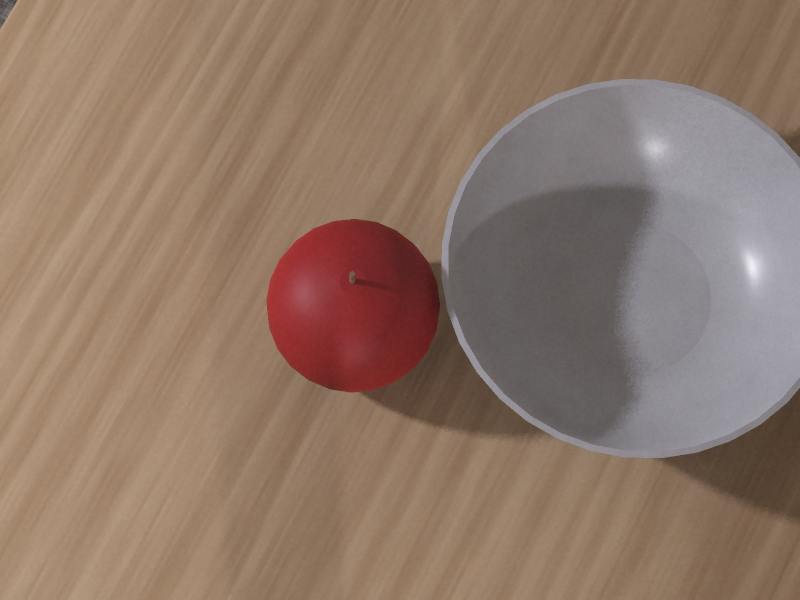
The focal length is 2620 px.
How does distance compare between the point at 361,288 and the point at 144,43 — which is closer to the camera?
the point at 361,288

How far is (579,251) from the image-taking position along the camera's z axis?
122.4cm

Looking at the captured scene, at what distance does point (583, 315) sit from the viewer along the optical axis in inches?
47.81

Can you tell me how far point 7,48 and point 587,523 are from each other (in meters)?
0.359

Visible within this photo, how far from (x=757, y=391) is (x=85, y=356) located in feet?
1.012

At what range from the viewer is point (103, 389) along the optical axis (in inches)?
47.48

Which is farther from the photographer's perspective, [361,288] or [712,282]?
[712,282]

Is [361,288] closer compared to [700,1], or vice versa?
[361,288]

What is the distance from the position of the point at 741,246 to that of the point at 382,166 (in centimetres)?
17.3

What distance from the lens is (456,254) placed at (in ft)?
3.877

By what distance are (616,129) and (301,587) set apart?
0.257m

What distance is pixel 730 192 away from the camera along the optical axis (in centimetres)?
121.7

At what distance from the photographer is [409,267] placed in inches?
45.60

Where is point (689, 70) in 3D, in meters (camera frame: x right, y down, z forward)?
(0.139, -0.110, 1.257)

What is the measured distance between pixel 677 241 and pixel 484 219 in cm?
9.5

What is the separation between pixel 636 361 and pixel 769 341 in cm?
6.2

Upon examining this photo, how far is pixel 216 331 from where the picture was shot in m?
1.215

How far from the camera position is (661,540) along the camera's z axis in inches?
46.71

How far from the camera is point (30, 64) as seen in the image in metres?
1.255

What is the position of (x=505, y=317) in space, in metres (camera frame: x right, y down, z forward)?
(0.048, 0.008, 1.203)

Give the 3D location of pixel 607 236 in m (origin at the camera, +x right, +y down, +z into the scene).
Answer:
(0.097, -0.030, 1.226)
